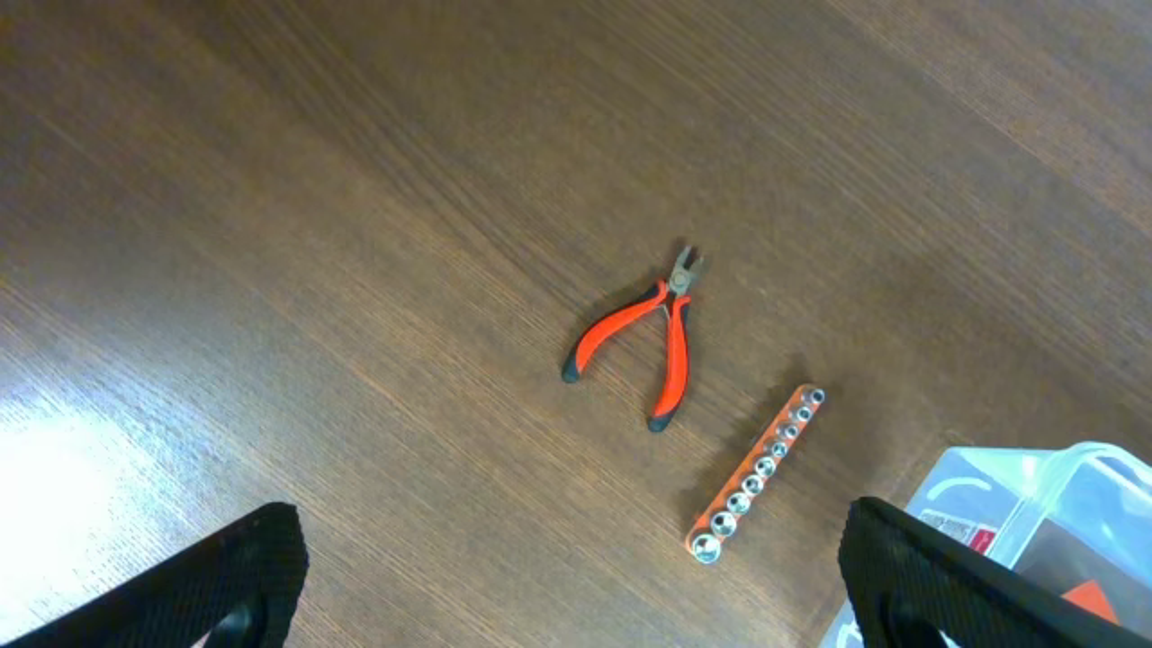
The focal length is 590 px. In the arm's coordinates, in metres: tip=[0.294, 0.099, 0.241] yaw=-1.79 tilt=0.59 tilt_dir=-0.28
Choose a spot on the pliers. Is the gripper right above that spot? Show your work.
Pliers: pixel (666, 296)
Going straight down, the gripper lands at: (558, 438)
Gap right in the picture ≈ 0.063 m
Gap up in the picture ≈ 0.085 m
Picture right, in the arm's axes = (cos(yaw), sin(yaw)) = (cos(-1.79), sin(-1.79)) = (-0.217, -0.976)
Picture up, in the arm's axes = (-sin(yaw), cos(yaw)) = (0.976, -0.217)
Move = gap right * picture right + gap up * picture up = 0.063 * (-0.217, -0.976) + 0.085 * (0.976, -0.217) = (0.069, -0.080) m
Target = tip + move = (0.294, 0.099) + (0.069, -0.080) = (0.363, 0.019) m
Distance to move = sqrt(0.069^2 + (-0.080)^2) = 0.106 m
Lined up (within 0.02 m)? 0.106 >= 0.02, so no
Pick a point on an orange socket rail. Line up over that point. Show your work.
Orange socket rail: pixel (717, 522)
Going straight down, the gripper lands at: (558, 438)
Gap right in the picture ≈ 0.090 m
Gap up in the picture ≈ -0.046 m
Picture right, in the arm's axes = (cos(yaw), sin(yaw)) = (cos(-1.79), sin(-1.79)) = (-0.217, -0.976)
Picture up, in the arm's axes = (-sin(yaw), cos(yaw)) = (0.976, -0.217)
Move = gap right * picture right + gap up * picture up = 0.090 * (-0.217, -0.976) + (-0.046) * (0.976, -0.217) = (-0.064, -0.078) m
Target = tip + move = (0.294, 0.099) + (-0.064, -0.078) = (0.230, 0.021) m
Distance to move = sqrt((-0.064)^2 + (-0.078)^2) = 0.101 m
Lined up before moving (within 0.02 m)? 0.101 >= 0.02, so no
